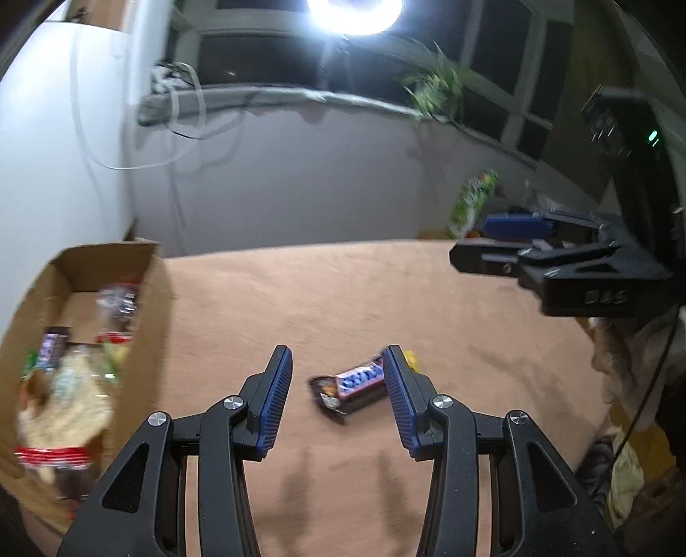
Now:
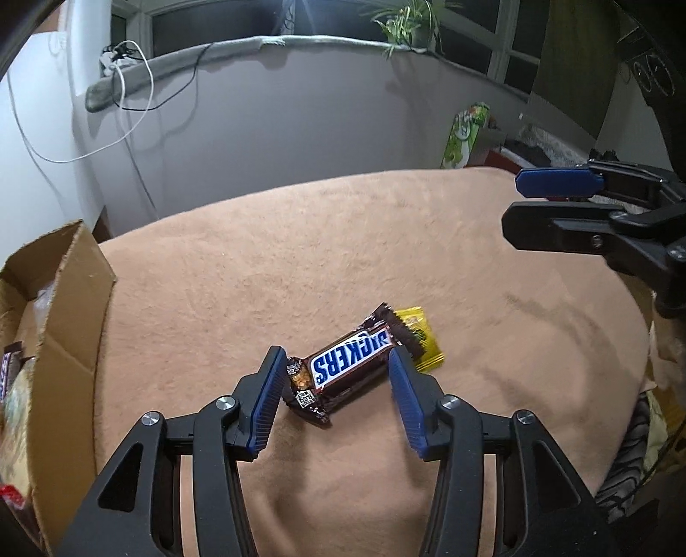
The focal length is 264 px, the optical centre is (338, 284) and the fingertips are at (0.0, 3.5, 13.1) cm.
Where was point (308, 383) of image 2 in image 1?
[334, 392]
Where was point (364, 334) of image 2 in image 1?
[373, 364]
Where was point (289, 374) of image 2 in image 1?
[322, 386]
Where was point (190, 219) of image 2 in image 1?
[242, 259]
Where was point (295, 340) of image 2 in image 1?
[326, 365]
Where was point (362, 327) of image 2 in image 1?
[372, 361]
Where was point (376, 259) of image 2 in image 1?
[385, 315]
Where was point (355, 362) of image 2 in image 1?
[367, 381]
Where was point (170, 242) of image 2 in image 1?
[226, 276]
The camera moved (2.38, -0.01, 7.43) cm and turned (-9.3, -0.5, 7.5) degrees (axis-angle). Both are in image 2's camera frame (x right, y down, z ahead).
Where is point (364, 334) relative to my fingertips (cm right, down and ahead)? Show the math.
Match in image 1: (373, 364)
Lens distortion: too large to triangulate
Estimated depth ≈ 14.4 cm
Right of the camera = (x - centre x) * depth / focal length = (364 - 338) * 14.4 / 264 = 1.4 cm
Down from the camera = (y - centre y) * depth / focal length = (334 - 284) * 14.4 / 264 = 2.7 cm
Offset = (right, down, depth) - fingertips = (1.4, 2.7, 14.4) - (0.0, 3.5, 13.1) = (1.4, -0.8, 1.3) cm
Is that point where the fingertips would close? maybe
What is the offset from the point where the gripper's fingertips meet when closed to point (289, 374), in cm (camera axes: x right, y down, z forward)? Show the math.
Match in image 1: (322, 386)
Lens distortion: small
Corrected for the turn = (322, 386) rotated by (9.3, 0.5, -7.5) degrees = (335, 340)
Parallax in x = 335 - 289 = 46 px
Pixels from centre = 335 - 338 = -3 px
Depth = (focal length * move right - pixels from centre * move ahead) / parallax = (264 * 2.38 - (-3) * 7.43) / 46 = (628.32 - (-22.29)) / 46 = 650.61 / 46 = 14.1 cm
Right of the camera ≈ -2.7 cm
Down from the camera ≈ 5.0 cm
Offset = (right, down, depth) - fingertips = (-2.7, 5.0, 14.1) - (0.0, 3.5, 13.1) = (-2.7, 1.5, 1.0) cm
Is that point where the fingertips would close? no
